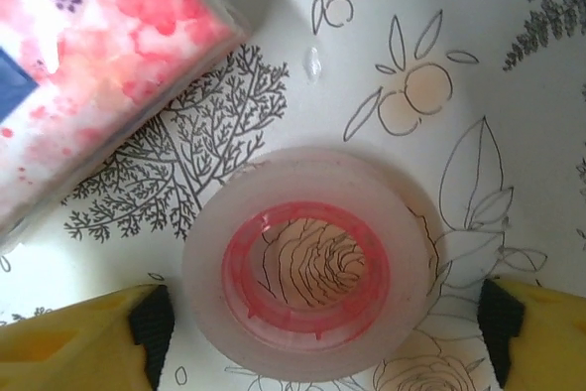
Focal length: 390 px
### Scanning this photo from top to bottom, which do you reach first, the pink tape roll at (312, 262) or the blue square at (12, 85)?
the blue square

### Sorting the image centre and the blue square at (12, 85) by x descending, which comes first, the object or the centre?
the centre

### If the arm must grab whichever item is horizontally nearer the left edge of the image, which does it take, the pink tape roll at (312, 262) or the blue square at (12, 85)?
the blue square

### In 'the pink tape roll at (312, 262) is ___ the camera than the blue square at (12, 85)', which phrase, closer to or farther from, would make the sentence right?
farther from

